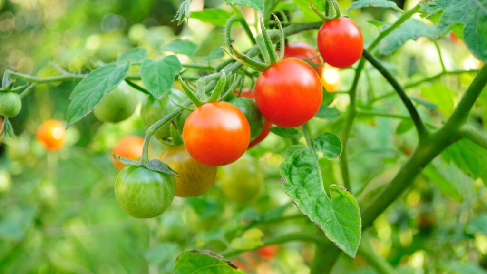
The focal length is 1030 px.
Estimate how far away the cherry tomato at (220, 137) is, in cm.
43.4
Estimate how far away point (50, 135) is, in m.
0.901
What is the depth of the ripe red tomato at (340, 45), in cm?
45.6
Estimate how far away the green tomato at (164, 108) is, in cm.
47.9
